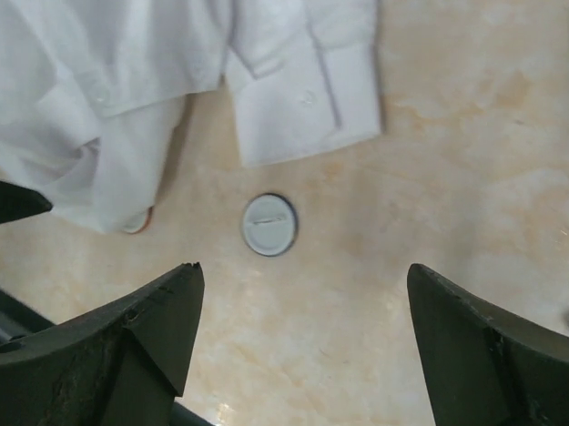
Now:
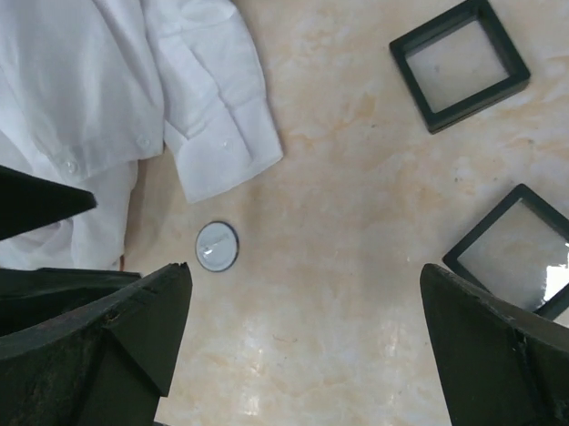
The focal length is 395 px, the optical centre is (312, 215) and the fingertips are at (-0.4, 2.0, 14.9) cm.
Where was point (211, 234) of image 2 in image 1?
[265, 208]
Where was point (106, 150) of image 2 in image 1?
[148, 77]
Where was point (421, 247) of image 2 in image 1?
[543, 302]
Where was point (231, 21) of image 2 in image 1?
out of view
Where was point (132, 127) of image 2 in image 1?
[185, 51]
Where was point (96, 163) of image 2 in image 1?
[135, 93]
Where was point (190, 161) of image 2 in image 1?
[253, 110]
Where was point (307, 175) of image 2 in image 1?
[407, 166]
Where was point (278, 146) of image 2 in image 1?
[376, 117]
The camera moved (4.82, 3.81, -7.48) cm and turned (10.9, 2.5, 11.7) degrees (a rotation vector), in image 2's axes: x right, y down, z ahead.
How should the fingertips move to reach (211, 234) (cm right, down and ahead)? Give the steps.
Same point in image 1: (265, 208)
Lens distortion: small
Corrected for the turn = (265, 208) rotated by (-10.9, -2.5, -11.7) degrees = (254, 295)
Shift in y = 295 - 234 = 61 px
Pixels from centre = 295 - 215 = 80 px
Depth = (focal length * move down - pixels from centre * move ahead) / shift = (395 * 3.81 - 80 * (-7.48)) / 61 = (1504.95 - (-598.4)) / 61 = 2103.35 / 61 = 34.5 cm
Right of the camera = (x - centre x) * depth / focal length = (211 - 312) * 34.5 / 395 = -8.8 cm
Down from the camera = (y - centre y) * depth / focal length = (234 - 215) * 34.5 / 395 = 1.7 cm
From the fingertips = (right, down, depth) - fingertips = (-8.8, 1.7, 34.5) - (-0.4, 2.0, 14.9) = (-8.4, -0.3, 19.6) cm
Between the fingers? no
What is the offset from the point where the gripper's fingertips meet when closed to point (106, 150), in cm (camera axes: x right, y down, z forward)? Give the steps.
Same point in image 1: (148, 77)
Lens distortion: small
Corrected for the turn = (148, 77) rotated by (-10.9, -2.5, -11.7) degrees = (118, 191)
Shift in y = 191 - 150 = 41 px
Pixels from centre = 191 - 215 = -24 px
Depth = (focal length * move down - pixels from centre * move ahead) / shift = (395 * 3.81 - (-24) * (-7.48)) / 41 = (1504.95 - 179.52) / 41 = 1325.43 / 41 = 32.3 cm
Right of the camera ~ -17.1 cm
Down from the camera ~ -5.3 cm
From the fingertips = (right, down, depth) - fingertips = (-17.1, -5.3, 32.3) - (-0.4, 2.0, 14.9) = (-16.7, -7.3, 17.4) cm
Between the fingers? no
